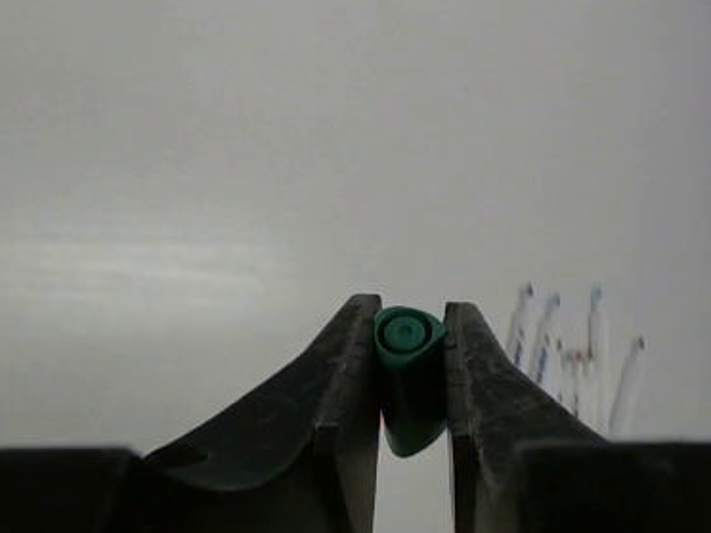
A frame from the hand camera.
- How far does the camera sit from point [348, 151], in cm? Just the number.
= 39.9
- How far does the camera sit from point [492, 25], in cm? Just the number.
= 48.4
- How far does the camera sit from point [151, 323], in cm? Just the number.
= 32.6
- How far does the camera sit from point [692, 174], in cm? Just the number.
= 66.2
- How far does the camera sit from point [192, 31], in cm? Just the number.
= 34.3
